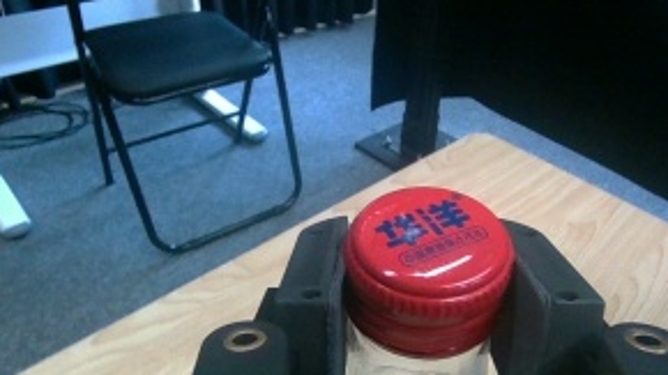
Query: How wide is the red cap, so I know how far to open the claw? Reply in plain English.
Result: To fit around the red cap, the fingers should spread 0.028m.
